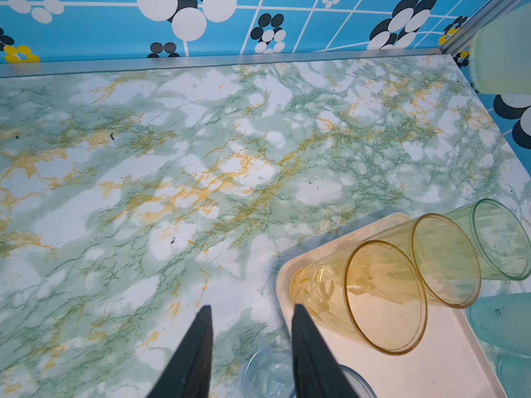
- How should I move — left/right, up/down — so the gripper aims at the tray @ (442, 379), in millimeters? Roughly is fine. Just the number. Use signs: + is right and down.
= (269, 306)
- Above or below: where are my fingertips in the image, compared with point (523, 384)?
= above
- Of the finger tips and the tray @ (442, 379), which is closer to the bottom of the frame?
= the tray @ (442, 379)
